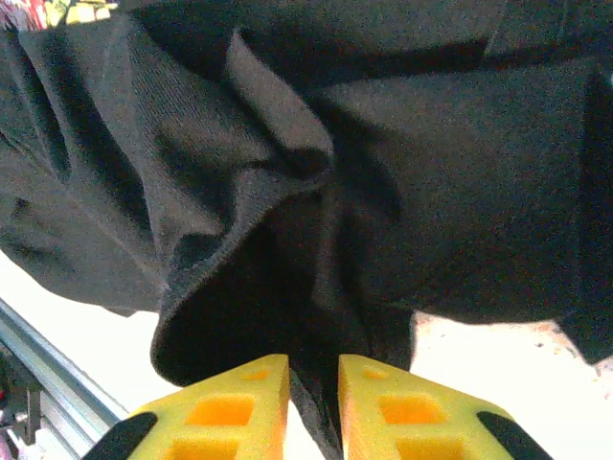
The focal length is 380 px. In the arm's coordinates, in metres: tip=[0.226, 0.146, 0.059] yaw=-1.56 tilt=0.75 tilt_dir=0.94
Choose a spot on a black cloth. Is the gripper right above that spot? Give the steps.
Black cloth: pixel (283, 176)
Going straight down, the gripper lands at: (342, 356)
Offset right in the image ≈ -0.004 m
Offset up in the image ≈ 0.048 m
Image right, in the arm's axes = (cos(yaw), sin(yaw)) = (cos(-1.56), sin(-1.56)) = (0.011, -1.000)
Image up, in the arm's axes = (-sin(yaw), cos(yaw)) = (1.000, 0.011)
Move = offset right * image right + offset up * image up = -0.004 * (0.011, -1.000) + 0.048 * (1.000, 0.011) = (0.048, 0.005) m
New position = tip + move = (0.226, 0.146) + (0.048, 0.005) = (0.274, 0.151) m
Length of the move = sqrt(0.048^2 + 0.005^2) = 0.048 m
Lined up (within 0.02 m)? 0.048 >= 0.02, so no
